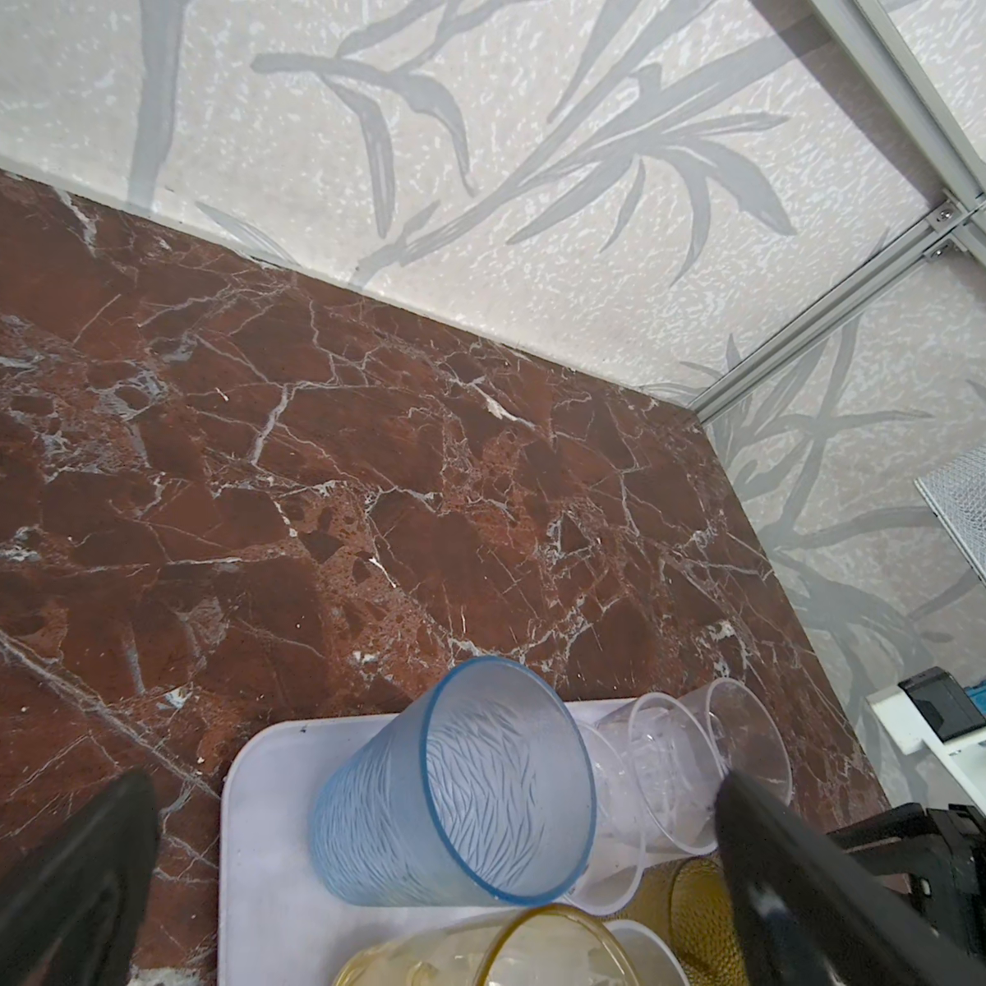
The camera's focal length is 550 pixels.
Quick one: fingertip distance to the tray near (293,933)?
Answer: 241 millimetres
